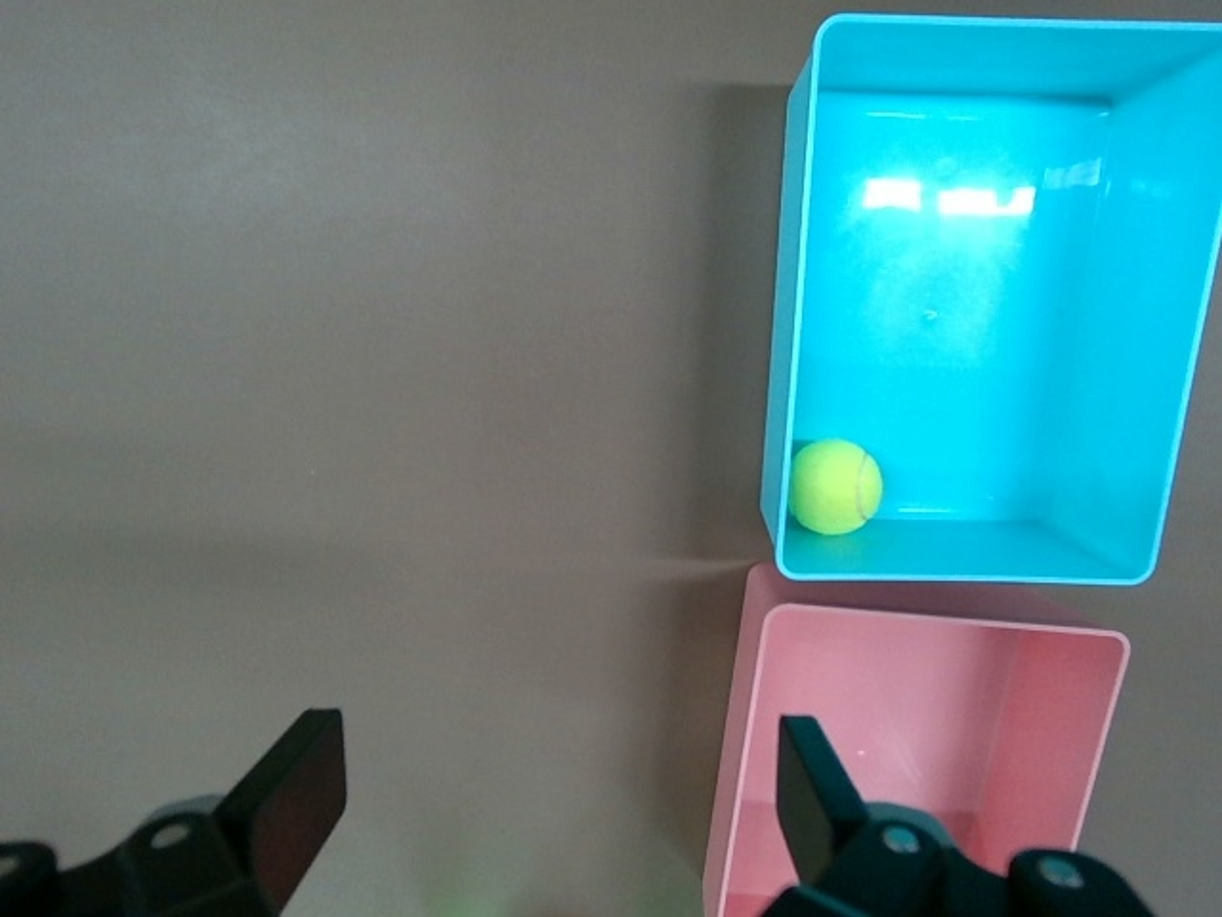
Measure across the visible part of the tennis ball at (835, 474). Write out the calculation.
Physical size ≈ 6.6 cm
Edges: (835, 440), (835, 533)
Size in the image = 533 - 440 = 93 px
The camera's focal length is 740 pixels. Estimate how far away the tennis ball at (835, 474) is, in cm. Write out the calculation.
Distance = focal length · physical size / size in the image = 740 · 6.6 / 93 = 52.5 cm
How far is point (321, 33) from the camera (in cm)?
48.7
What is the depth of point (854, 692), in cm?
60.5
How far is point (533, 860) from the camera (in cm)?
64.0
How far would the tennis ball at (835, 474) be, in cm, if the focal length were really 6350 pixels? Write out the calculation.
Distance = focal length · physical size / size in the image = 6350 · 6.6 / 93 = 450.6 cm
